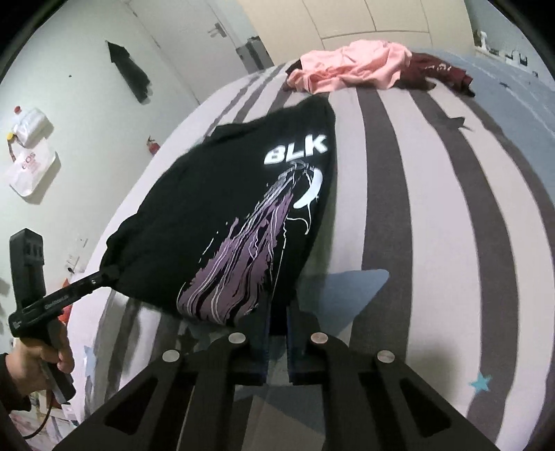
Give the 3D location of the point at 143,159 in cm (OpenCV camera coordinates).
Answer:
(-130.6, -78.4, 166.4)

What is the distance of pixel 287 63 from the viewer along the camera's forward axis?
69.3cm

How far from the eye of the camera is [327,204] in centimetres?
20.4

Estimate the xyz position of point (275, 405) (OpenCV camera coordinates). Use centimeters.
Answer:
(-0.2, 12.0, 12.2)

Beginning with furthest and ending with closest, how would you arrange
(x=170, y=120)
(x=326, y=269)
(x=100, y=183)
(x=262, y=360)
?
(x=170, y=120) → (x=100, y=183) → (x=326, y=269) → (x=262, y=360)

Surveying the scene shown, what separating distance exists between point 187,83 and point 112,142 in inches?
46.03

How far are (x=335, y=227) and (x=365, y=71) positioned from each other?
1.214 ft

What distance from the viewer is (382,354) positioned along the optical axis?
6.5 cm

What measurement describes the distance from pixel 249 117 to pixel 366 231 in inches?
16.25

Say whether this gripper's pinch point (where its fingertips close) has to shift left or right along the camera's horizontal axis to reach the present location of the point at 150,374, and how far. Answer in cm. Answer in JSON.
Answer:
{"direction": "left", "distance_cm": 4.4}

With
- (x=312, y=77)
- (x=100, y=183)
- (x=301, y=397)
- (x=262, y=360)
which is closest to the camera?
(x=262, y=360)

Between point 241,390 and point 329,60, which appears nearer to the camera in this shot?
point 241,390

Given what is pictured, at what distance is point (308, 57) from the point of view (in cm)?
42.6

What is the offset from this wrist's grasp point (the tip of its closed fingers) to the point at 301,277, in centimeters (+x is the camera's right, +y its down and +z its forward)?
(1.9, -0.6, 4.4)

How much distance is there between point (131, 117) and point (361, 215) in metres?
2.287

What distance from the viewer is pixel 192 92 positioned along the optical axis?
77.34 inches

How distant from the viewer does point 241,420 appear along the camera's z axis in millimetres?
121

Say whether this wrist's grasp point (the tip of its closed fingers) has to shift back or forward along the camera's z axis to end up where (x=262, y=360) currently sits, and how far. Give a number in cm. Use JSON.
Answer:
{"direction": "back", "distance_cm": 6.1}

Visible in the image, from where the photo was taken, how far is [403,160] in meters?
0.195

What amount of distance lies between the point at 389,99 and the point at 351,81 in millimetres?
122

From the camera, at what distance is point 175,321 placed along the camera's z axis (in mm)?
201

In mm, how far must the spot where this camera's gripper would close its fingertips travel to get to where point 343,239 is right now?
81

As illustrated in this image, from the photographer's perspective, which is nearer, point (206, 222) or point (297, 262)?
point (297, 262)

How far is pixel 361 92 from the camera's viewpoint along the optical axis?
32.2cm

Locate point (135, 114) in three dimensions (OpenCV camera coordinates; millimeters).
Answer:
(-1402, -1236, 1481)

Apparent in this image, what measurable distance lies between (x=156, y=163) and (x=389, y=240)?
0.683 m

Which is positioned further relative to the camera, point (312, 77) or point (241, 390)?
point (312, 77)
